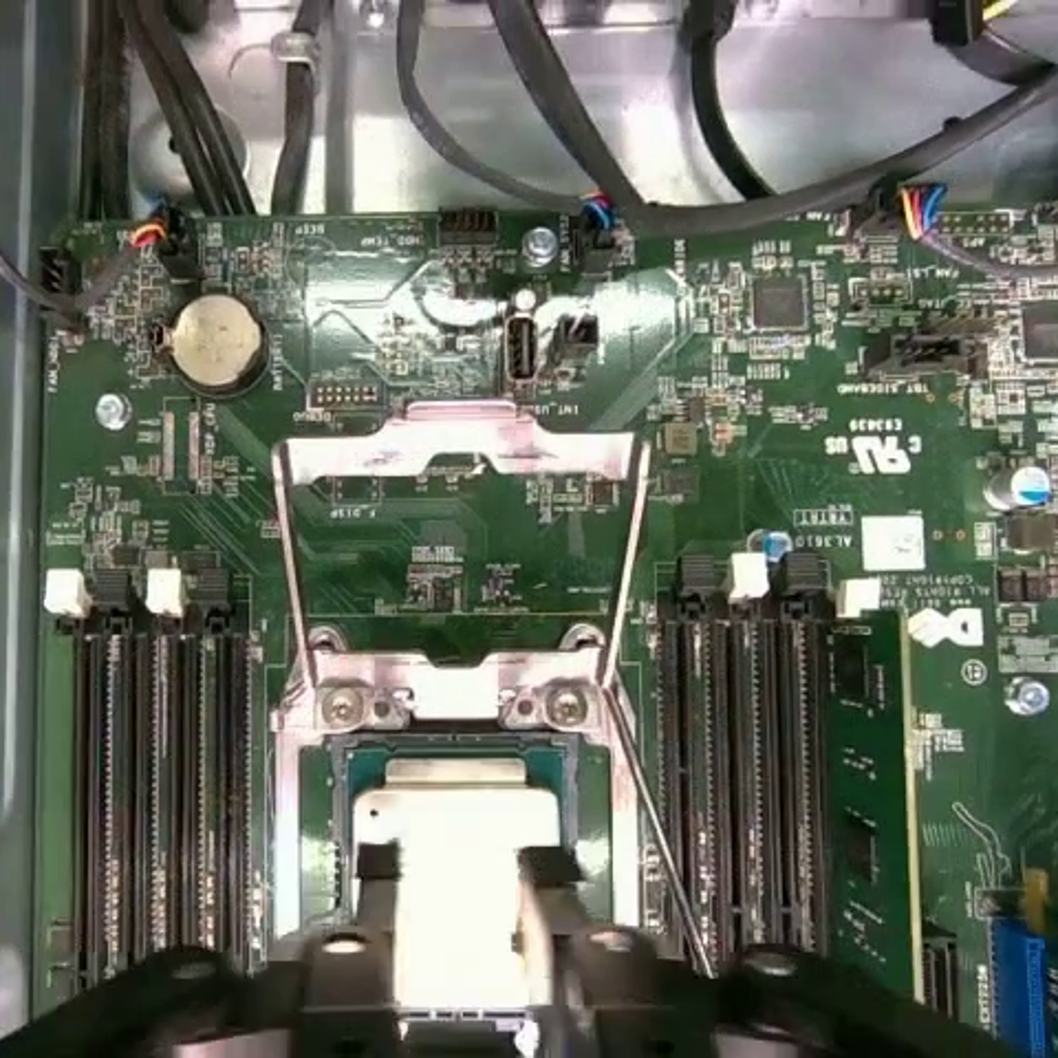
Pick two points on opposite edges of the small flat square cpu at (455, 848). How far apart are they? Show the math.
Physical size ≈ 5.1 cm
Edges: (455, 757), (455, 1010)
Size in the image = 1010 − 757 = 253 px
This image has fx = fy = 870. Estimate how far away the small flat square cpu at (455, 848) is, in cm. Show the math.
Distance from the camera = focal length × physical size / size in the image = 870 × 5.1 / 253 = 17.5 cm
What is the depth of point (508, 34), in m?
0.136
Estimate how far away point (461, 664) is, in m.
0.180
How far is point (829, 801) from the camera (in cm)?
17.7
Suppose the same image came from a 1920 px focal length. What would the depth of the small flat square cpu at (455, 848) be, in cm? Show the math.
Distance from the camera = focal length × physical size / size in the image = 1920 × 5.1 / 253 = 38.7 cm
